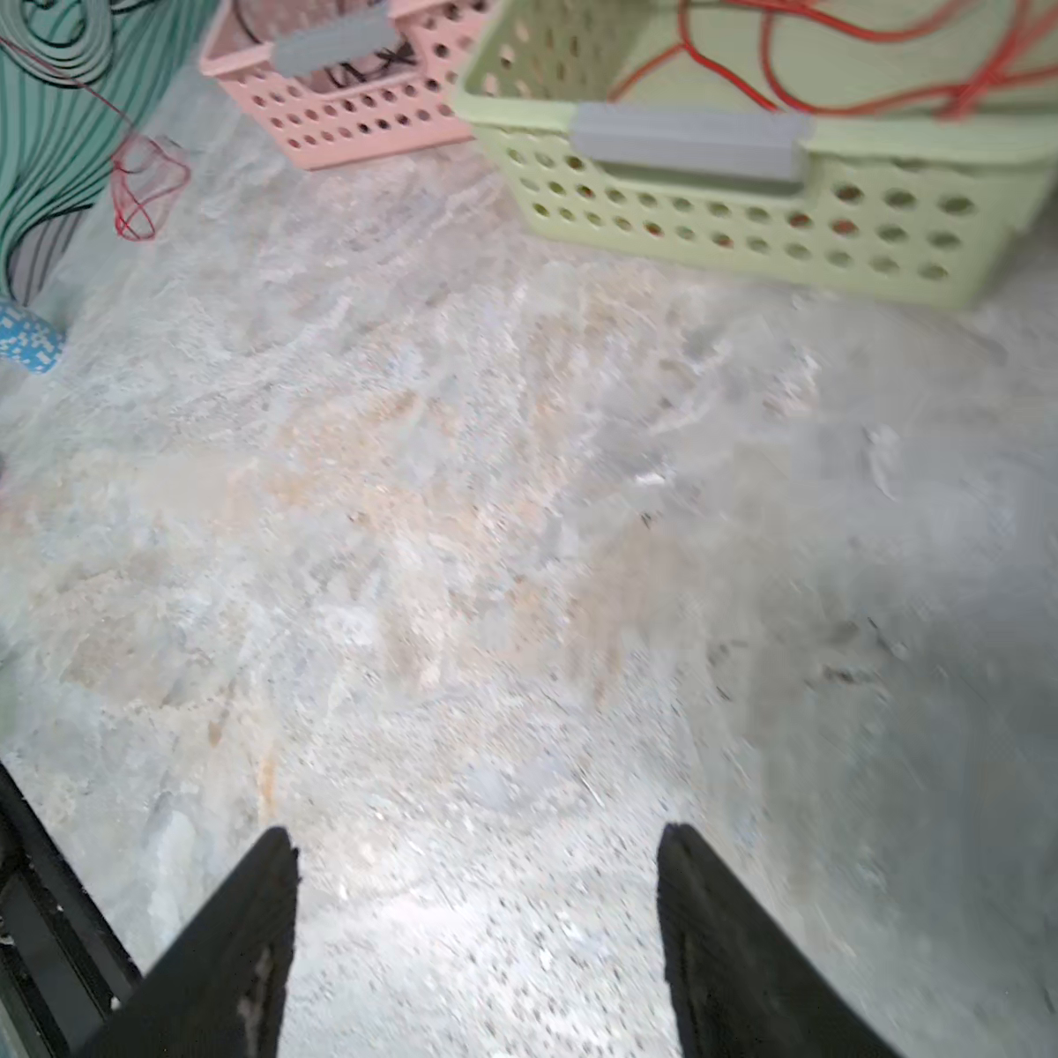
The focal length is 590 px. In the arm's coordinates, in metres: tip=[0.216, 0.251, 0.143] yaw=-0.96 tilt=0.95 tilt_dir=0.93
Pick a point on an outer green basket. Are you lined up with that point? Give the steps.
Outer green basket: pixel (883, 207)
Spot straight below the gripper: (625, 829)
Error right in the image ≈ 0.110 m
Error up in the image ≈ 0.168 m
Image right, in the arm's axes = (cos(yaw), sin(yaw)) = (cos(-0.96), sin(-0.96)) = (0.574, -0.819)
Image up, in the arm's axes = (-sin(yaw), cos(yaw)) = (0.819, 0.574)
Move = error right × image right + error up × image up = 0.110 × (0.574, -0.819) + 0.168 × (0.819, 0.574) = (0.201, 0.006) m
Goal = tip + move = (0.216, 0.251) + (0.201, 0.006) = (0.417, 0.257) m
Length of the move = √(0.201² + 0.006²) = 0.201 m
Lined up (within 0.02 m)? 0.201 ≥ 0.02, so no
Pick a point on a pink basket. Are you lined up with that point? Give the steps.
Pink basket: pixel (331, 126)
Spot straight below the gripper: (625, 829)
Error right in the image ≈ -0.133 m
Error up in the image ≈ 0.371 m
Image right, in the arm's axes = (cos(yaw), sin(yaw)) = (cos(-0.96), sin(-0.96)) = (0.574, -0.819)
Image up, in the arm's axes = (-sin(yaw), cos(yaw)) = (0.819, 0.574)
Move = error right × image right + error up × image up = -0.133 × (0.574, -0.819) + 0.371 × (0.819, 0.574) = (0.228, 0.322) m
Goal = tip + move = (0.216, 0.251) + (0.228, 0.322) = (0.444, 0.573) m
Length of the move = √(0.228² + 0.322²) = 0.395 m
Lined up (within 0.02 m)? 0.395 ≥ 0.02, so no
